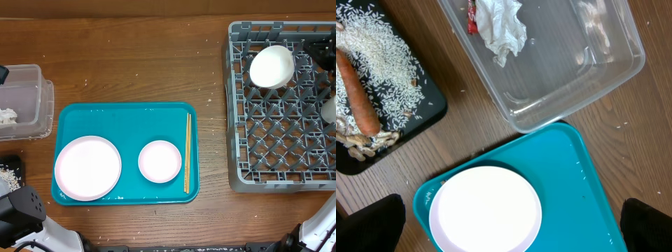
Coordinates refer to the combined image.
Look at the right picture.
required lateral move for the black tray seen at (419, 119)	Left.
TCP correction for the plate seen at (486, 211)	2 in left and 9 in down.
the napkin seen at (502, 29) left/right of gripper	Left.
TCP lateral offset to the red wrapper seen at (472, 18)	2 in left.
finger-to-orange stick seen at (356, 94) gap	12 in.
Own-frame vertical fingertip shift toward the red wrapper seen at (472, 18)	Up.
